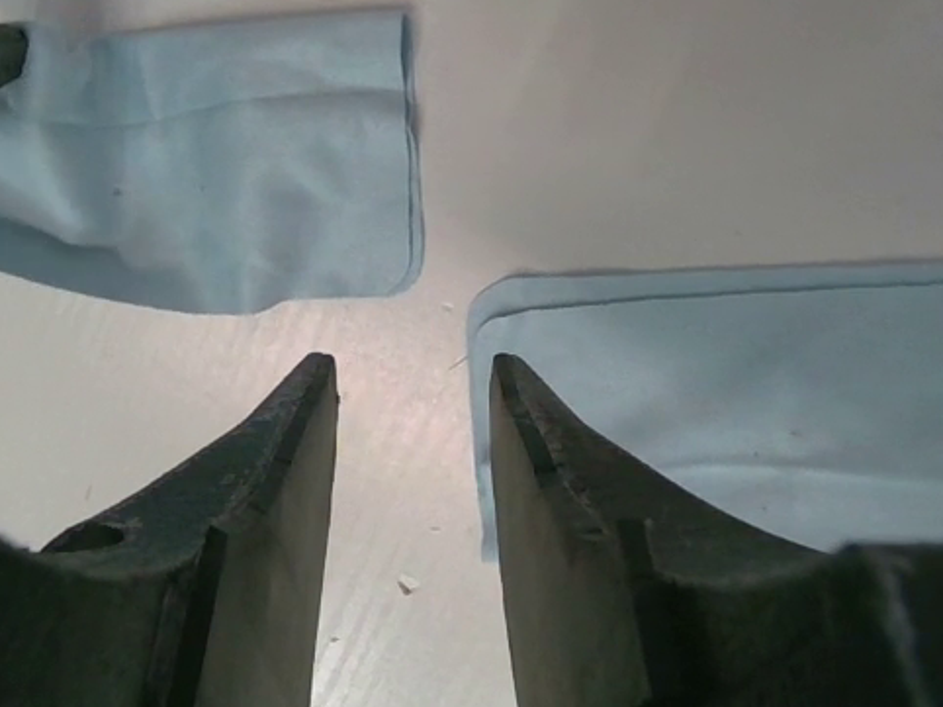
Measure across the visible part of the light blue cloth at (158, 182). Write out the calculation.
Real span ≈ 6.9 cm
Edge pixels: (152, 33), (164, 309)
Span in pixels = √((164 - 152)² + (309 - 33)²) = 276 px
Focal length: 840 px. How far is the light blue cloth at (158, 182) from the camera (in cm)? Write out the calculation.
Depth = focal length · real span / span in pixels = 840 · 6.9 / 276 = 21.0 cm
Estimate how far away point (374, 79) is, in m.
0.192
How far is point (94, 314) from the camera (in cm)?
22.6
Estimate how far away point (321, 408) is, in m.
0.119
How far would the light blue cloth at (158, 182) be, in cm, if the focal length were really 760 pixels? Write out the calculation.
Depth = focal length · real span / span in pixels = 760 · 6.9 / 276 = 19.0 cm
